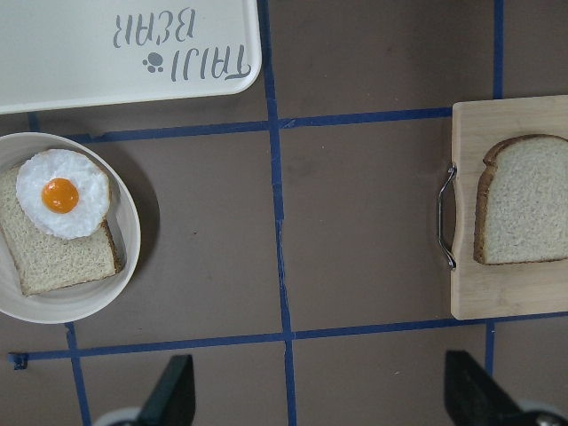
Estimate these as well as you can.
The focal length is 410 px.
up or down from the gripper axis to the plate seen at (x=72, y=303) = down
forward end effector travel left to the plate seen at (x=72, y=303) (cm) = 27.4
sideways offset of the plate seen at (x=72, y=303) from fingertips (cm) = left by 24.1
